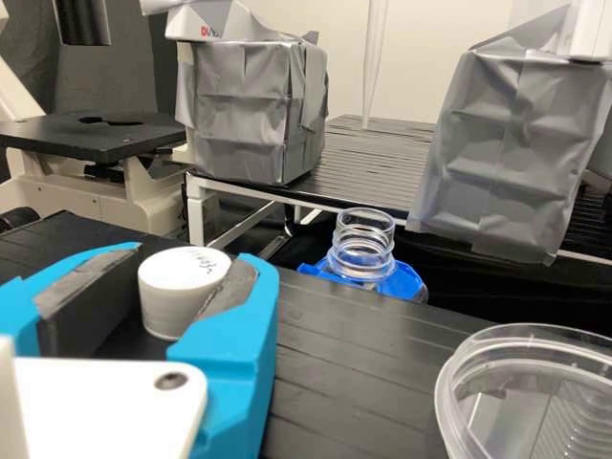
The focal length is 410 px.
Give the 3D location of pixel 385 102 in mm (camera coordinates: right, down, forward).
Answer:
(192, -305, 1000)

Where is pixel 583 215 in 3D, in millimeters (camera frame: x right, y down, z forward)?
(218, -11, 332)

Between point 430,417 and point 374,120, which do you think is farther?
point 374,120

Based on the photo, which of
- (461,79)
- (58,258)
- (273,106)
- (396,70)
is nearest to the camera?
(58,258)

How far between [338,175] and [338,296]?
0.223 meters

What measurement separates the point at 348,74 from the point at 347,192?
747mm

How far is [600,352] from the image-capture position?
0.163 m

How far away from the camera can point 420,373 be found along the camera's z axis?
0.160 metres

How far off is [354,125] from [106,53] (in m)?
0.703

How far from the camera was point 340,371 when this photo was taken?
15.9 cm

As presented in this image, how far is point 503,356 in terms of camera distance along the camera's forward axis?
16.2cm

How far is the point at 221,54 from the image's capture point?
33.1 centimetres

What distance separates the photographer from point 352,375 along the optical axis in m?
0.157

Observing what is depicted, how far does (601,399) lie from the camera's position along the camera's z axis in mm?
160

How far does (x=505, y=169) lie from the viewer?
25.9 cm

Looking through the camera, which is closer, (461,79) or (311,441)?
(311,441)

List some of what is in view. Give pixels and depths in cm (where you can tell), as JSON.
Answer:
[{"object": "grey-wrapped block", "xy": [516, 144], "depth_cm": 25.2}, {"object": "bottle", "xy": [363, 250], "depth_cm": 23.3}, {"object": "white cap", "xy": [183, 272]}]

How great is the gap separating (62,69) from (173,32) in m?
0.781
